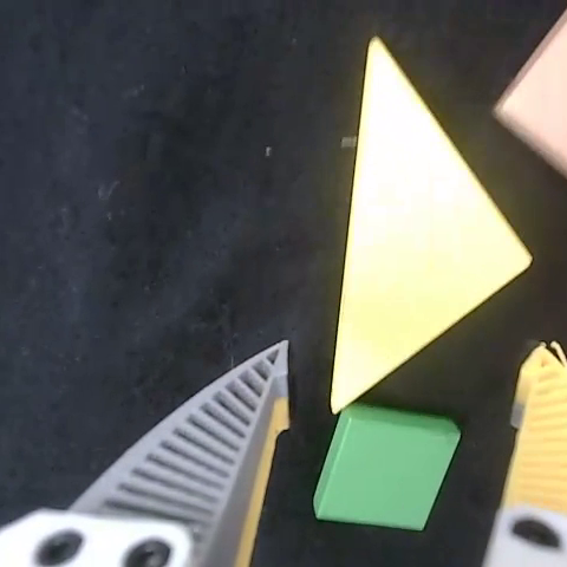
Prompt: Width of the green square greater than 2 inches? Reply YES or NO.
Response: NO

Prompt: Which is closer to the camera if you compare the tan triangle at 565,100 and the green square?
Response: the tan triangle

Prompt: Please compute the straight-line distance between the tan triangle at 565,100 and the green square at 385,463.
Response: roughly 4.1 inches

